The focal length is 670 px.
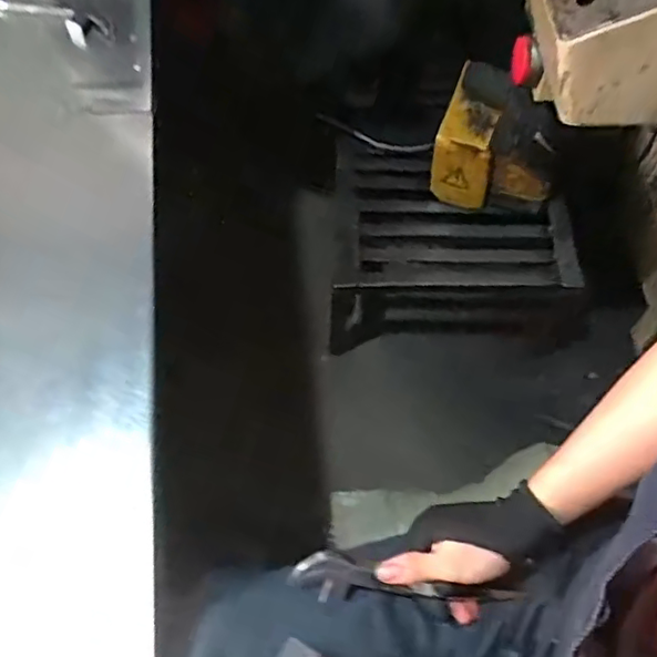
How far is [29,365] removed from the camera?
598mm

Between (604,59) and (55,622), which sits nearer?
(55,622)

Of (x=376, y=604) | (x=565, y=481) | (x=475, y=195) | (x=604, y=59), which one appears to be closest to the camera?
(x=565, y=481)

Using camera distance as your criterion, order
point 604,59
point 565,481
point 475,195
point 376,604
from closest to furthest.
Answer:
1. point 565,481
2. point 376,604
3. point 604,59
4. point 475,195

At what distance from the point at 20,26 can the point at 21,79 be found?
0.085 metres

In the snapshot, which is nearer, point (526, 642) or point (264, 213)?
point (526, 642)

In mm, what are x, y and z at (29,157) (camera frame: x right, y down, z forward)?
(-325, -183, 761)

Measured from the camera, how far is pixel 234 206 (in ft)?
4.335

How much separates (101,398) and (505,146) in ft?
2.994

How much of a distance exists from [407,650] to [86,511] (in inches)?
11.62

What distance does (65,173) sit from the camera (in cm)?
76.8

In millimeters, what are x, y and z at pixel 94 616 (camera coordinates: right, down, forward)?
(-191, 237, 540)

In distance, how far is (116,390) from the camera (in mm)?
604

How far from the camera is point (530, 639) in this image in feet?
1.729

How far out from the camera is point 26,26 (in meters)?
0.832

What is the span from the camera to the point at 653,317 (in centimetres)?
138.3

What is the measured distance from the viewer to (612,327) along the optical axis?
4.624 feet

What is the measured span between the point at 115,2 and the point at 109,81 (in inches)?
9.52

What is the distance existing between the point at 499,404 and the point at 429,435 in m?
0.177

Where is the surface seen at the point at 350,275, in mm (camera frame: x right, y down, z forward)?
(43, -94, 1233)

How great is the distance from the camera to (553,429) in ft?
4.936

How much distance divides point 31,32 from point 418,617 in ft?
2.551
